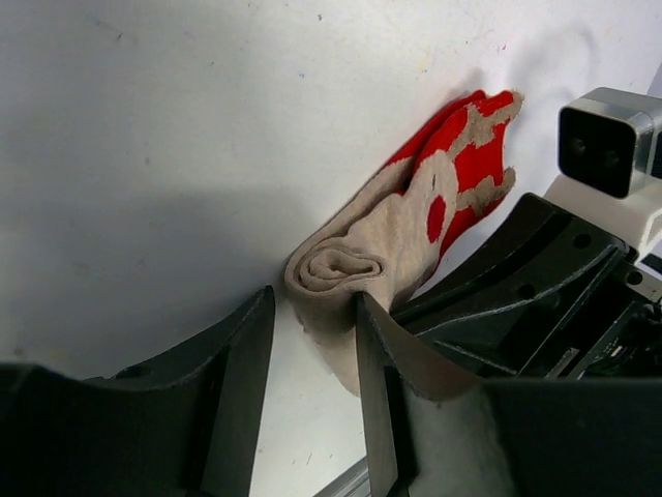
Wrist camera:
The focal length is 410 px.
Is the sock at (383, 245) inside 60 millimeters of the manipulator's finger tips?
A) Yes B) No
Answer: A) Yes
